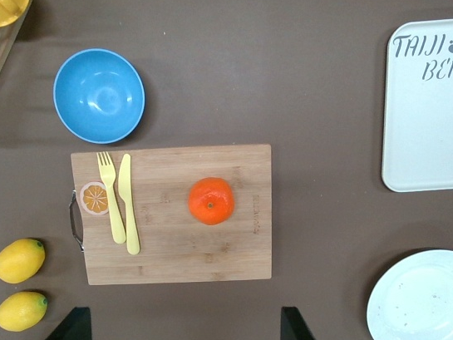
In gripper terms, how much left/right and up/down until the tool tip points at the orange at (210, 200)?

right by 0.6 inches, up by 0.8 inches

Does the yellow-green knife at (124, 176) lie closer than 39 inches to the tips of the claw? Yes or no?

yes

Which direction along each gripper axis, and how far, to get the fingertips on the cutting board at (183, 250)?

left by 1.3 inches, down by 2.9 inches, forward by 15.5 inches

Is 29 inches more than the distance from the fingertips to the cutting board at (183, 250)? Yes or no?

yes

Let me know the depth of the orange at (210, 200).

approximately 19.1 inches

